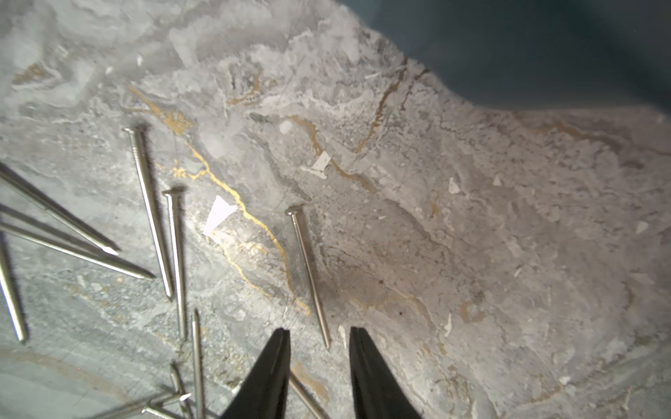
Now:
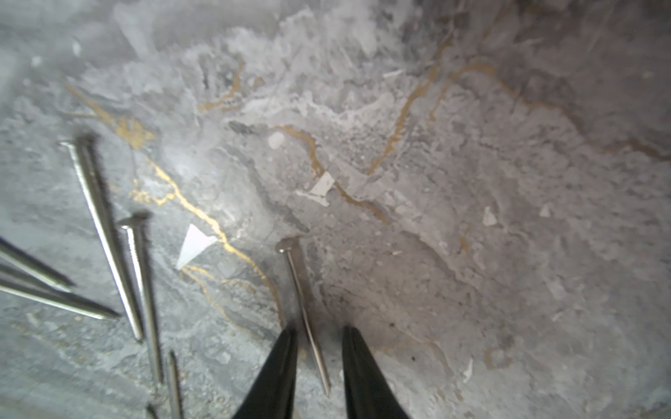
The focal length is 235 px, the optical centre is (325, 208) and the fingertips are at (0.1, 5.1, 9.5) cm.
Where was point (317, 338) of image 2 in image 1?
[319, 295]
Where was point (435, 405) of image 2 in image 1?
[422, 359]
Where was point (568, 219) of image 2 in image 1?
[516, 187]
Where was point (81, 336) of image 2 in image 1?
[121, 296]
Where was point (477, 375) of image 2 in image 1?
[456, 329]
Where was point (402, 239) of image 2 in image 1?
[386, 205]
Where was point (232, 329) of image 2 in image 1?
[248, 288]
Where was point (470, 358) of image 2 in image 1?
[449, 312]
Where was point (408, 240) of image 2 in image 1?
[390, 207]
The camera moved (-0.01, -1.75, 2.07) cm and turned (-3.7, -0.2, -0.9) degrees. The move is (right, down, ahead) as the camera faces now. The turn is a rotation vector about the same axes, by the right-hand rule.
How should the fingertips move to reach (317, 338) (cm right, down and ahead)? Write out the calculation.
In image 1: (319, 295)
Lens distortion: small
With the camera's turn undone = (319, 295) rotated by (3.7, 0.2, 0.9) degrees = (319, 278)
Shift in y = 278 − 338 = -60 px
Pixels from centre = 278 − 208 = 70 px
Depth = (focal length × move down − pixels from centre × move ahead) ÷ shift = (235 × (-1.75) − 70 × 2.07) ÷ (-60) = (-411.25 − 144.9) ÷ (-60) = -556.15 ÷ (-60) = 9.3 cm
Right of the camera ≈ -0.3 cm
Down from the camera ≈ 4.8 cm
From the fingertips = (right, down, depth) − fingertips = (-0.3, 4.8, 9.3) − (0.1, 5.1, 9.5) = (-0.4, -0.3, -0.2) cm
Between the fingers? yes
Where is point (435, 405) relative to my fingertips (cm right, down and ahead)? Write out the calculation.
In image 1: (422, 359)
Lens distortion: small
With the camera's turn undone = (422, 359) rotated by (3.7, 0.2, 0.9) degrees = (417, 340)
Shift in y = 340 − 405 = -65 px
Pixels from centre = 340 − 208 = 132 px
Depth = (focal length × move down − pixels from centre × move ahead) ÷ shift = (235 × (-1.75) − 132 × 2.07) ÷ (-65) = (-411.25 − 273.24) ÷ (-65) = -684.49 ÷ (-65) = 10.5 cm
Right of the camera ≈ 4.9 cm
Down from the camera ≈ 8.3 cm
From the fingertips = (right, down, depth) − fingertips = (4.9, 8.3, 10.5) − (0.1, 5.1, 9.5) = (4.8, 3.2, 1.0) cm
Between the fingers? no
